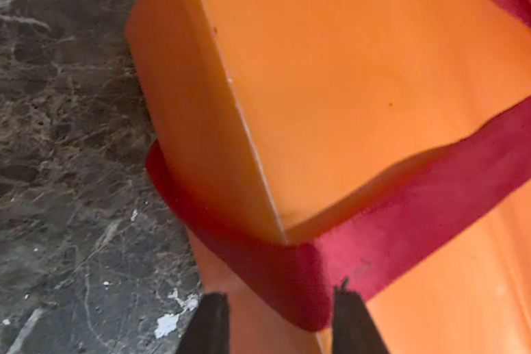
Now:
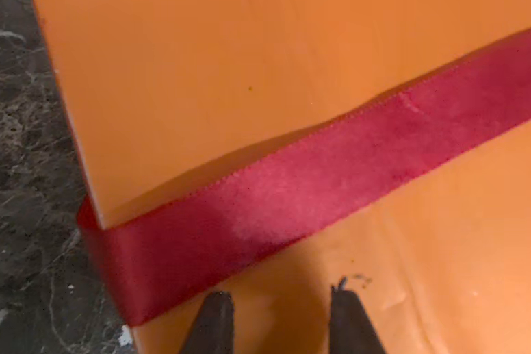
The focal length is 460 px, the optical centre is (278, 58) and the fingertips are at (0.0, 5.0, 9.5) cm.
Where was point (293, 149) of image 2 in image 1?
[439, 166]
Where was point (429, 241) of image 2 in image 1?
[520, 243]
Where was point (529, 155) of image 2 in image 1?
out of view
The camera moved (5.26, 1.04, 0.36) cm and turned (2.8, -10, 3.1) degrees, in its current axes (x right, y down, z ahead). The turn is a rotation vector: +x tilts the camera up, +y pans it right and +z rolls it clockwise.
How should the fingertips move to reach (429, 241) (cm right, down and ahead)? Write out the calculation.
Same point in image 1: (520, 243)
Lens distortion: small
Without the rotation = (520, 243) rotated by (-2.8, 10, -3.1) degrees = (654, 277)
Shift in x = 654 - 429 = 225 px
Pixels from centre = 654 - 278 = 376 px
Depth = (focal length * move right - pixels from centre * move ahead) / shift = (460 * 5.26 - 376 * 0.36) / 225 = (2419.6 - 135.36) / 225 = 2284.24 / 225 = 10.2 cm
Right of the camera ≈ 3.3 cm
Down from the camera ≈ 3.7 cm
Offset = (right, down, depth) - fingertips = (3.3, 3.7, 10.2) - (0.0, 5.0, 9.5) = (3.3, -1.3, 0.7) cm
If I closed now, would that point be between the fingertips? maybe
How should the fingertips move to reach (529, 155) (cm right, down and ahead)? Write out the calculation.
Same point in image 1: out of view, so can't triangulate
Estimated depth ≈ 12.1 cm
Right of the camera ≈ 6.6 cm
Down from the camera ≈ 2.4 cm
Offset = (right, down, depth) - fingertips = (6.6, 2.4, 12.1) - (0.0, 5.0, 9.5) = (6.6, -2.6, 2.6) cm
If I closed now, would that point be between the fingertips? no
